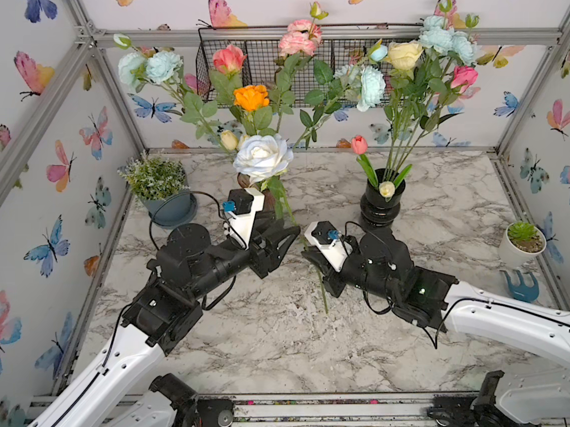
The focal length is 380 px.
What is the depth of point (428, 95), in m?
0.875
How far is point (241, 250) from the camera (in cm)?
59.2
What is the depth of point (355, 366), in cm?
82.3
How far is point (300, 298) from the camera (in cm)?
91.6
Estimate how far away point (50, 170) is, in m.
0.856
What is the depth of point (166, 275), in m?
0.524
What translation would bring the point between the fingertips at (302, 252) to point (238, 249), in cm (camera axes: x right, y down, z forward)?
-9.9, -3.2, -15.4
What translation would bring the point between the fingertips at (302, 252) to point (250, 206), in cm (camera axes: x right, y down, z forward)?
-7.7, -10.1, -17.6
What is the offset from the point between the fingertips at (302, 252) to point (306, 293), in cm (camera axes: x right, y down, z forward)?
0.9, 13.2, 17.9
